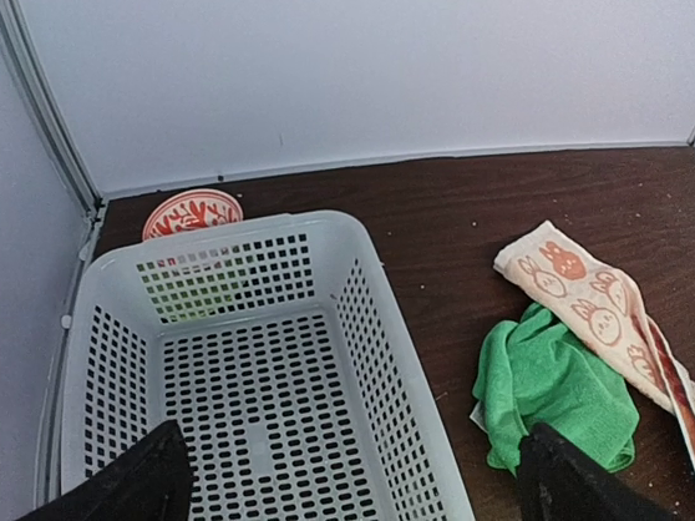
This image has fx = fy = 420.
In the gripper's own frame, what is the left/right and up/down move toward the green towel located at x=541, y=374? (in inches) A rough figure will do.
Right: 7 inches, down: 7 inches
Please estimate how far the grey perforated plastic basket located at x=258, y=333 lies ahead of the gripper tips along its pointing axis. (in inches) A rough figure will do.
Roughly 10 inches
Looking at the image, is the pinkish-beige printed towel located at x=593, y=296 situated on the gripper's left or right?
Right
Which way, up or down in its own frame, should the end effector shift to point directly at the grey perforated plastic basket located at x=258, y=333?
Down
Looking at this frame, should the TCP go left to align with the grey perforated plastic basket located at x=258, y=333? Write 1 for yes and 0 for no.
1
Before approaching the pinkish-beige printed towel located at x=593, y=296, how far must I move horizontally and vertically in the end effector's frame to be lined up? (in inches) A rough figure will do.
Right: 10 inches, down: 6 inches
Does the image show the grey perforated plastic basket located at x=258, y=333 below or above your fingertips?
Above
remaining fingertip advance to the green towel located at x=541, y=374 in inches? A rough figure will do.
Roughly 8 inches
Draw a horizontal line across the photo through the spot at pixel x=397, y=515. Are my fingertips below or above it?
Above
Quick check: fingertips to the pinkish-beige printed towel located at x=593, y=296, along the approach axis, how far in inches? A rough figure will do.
Roughly 11 inches
